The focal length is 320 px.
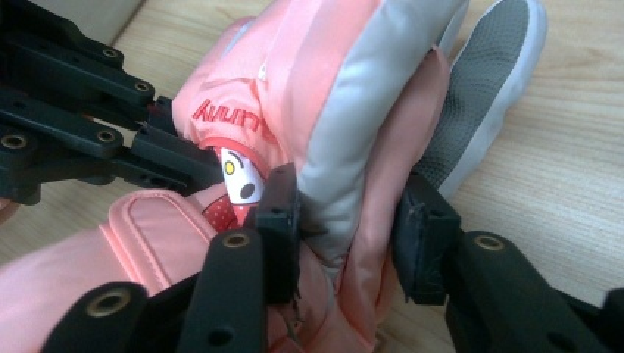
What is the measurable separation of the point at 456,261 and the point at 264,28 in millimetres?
80

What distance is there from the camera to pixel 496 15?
0.397 feet

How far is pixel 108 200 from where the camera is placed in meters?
0.195

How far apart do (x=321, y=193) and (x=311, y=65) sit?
0.095ft

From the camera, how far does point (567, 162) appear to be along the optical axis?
12.4 centimetres

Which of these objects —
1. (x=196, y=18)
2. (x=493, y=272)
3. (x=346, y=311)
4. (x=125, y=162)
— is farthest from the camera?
(x=196, y=18)

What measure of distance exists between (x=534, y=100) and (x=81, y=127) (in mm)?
174

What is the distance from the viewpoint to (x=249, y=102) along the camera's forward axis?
0.090 meters

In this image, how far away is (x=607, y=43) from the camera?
5.35 inches

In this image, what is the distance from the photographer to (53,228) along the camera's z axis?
0.202 metres

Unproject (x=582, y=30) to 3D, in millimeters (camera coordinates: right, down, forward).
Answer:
(120, -65, 142)

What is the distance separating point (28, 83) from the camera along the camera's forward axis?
0.118 metres

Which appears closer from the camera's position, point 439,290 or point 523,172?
point 439,290

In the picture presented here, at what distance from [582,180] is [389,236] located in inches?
3.51

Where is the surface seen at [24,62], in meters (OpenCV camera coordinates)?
(-0.102, -0.040, 0.113)

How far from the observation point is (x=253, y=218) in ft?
0.260

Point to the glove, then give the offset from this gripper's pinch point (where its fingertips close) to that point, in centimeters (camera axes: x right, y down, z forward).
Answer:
(353, 147), offset (0.0, -1.3, -4.3)

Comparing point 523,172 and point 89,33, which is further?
point 89,33
